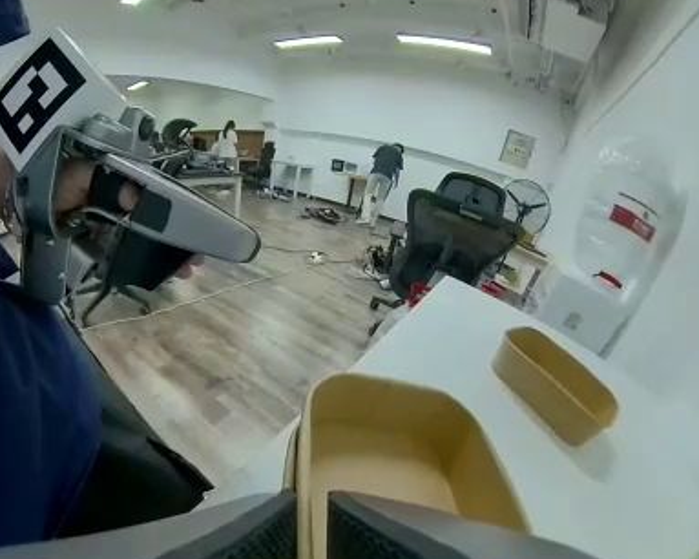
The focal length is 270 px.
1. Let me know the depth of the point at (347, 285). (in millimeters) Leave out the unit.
2497
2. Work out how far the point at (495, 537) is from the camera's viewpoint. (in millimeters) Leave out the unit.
51
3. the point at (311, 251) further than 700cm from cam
no
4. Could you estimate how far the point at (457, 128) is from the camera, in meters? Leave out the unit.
4.763
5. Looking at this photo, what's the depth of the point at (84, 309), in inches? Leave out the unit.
52.0
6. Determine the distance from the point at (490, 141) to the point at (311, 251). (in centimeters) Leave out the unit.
381.6
